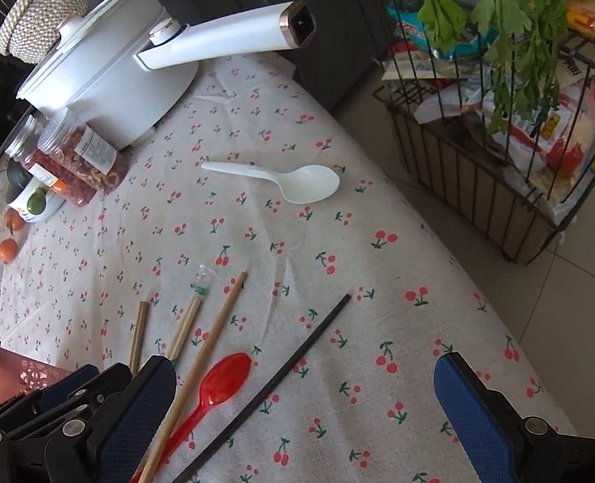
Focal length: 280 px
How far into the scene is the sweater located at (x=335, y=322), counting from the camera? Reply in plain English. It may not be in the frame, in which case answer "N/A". N/A
